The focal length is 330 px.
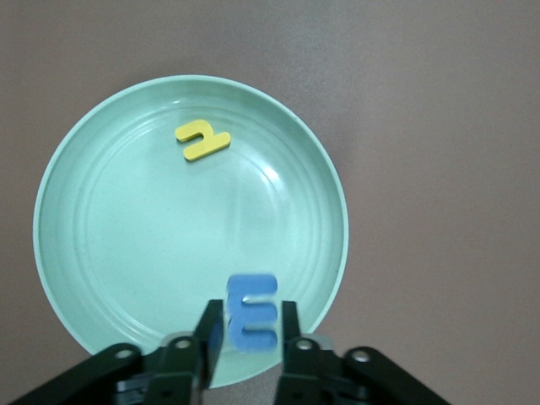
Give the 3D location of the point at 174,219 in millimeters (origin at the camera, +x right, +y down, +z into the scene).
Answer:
(-69, 10, 228)

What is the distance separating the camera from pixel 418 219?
0.236 metres

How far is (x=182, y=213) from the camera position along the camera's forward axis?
0.749 ft

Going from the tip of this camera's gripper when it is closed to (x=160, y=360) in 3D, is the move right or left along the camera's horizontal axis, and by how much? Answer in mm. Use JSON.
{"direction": "left", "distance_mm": 28}

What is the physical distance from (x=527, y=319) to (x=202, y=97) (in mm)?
282

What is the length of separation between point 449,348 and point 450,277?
0.053 metres

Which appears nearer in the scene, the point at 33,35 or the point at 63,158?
the point at 63,158

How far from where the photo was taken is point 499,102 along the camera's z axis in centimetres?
23.5

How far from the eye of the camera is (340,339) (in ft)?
0.779

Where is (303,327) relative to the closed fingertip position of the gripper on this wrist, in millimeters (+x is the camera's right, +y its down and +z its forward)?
(30, 17, 48)

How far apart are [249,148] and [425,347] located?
19.3 centimetres

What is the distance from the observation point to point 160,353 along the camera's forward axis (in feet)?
0.396

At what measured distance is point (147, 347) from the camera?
0.715 ft

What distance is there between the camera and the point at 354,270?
0.775 ft

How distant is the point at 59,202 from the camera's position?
213mm

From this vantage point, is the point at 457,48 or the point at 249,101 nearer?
the point at 249,101

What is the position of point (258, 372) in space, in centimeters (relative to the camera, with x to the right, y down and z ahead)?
(-0.9, 10.7, 20.8)

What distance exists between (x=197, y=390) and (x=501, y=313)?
0.240 m

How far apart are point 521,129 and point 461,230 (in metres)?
0.085

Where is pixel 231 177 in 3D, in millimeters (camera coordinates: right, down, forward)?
(-29, -20, 228)

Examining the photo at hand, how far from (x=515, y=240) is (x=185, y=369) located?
0.816 ft

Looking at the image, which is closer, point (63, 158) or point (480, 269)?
point (63, 158)

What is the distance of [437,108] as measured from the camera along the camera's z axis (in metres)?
0.234

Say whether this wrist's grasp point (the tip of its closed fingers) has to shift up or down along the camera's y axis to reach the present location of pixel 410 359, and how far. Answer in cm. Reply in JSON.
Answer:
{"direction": "down", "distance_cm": 5.1}

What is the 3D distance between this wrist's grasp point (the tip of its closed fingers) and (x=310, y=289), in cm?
6.8
